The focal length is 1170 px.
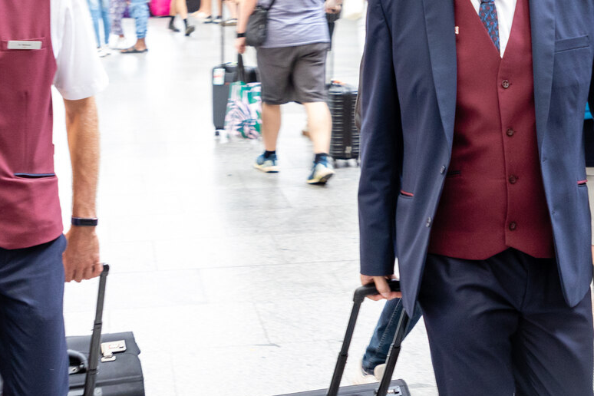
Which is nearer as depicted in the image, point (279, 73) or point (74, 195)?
point (74, 195)

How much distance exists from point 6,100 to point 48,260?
42cm

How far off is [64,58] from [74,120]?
0.63 feet

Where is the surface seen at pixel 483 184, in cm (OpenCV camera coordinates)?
(42, -3, 262)

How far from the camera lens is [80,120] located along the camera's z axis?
307cm

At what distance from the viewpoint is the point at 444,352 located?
8.91ft

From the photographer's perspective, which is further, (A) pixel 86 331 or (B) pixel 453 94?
(A) pixel 86 331

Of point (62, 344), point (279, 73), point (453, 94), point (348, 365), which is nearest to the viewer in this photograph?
point (453, 94)

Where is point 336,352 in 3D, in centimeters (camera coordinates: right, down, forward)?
(16, 63, 478)

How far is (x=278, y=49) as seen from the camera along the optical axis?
7697mm

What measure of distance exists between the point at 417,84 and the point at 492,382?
2.30 ft

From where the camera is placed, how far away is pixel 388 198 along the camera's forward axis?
2776mm

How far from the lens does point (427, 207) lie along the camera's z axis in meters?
2.62

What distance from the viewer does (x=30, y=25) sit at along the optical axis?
2798mm

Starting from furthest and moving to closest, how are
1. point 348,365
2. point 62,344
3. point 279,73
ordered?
point 279,73
point 348,365
point 62,344

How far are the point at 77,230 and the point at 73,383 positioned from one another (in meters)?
0.61

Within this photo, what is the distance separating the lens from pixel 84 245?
3139 millimetres

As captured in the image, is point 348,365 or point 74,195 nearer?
point 74,195

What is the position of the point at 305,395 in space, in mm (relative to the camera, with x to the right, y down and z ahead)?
(23, 574, 3427)

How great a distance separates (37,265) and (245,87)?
6551 mm

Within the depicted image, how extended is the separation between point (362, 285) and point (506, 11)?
746 mm

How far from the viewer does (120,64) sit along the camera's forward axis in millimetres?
14117

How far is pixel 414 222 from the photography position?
2.68 m
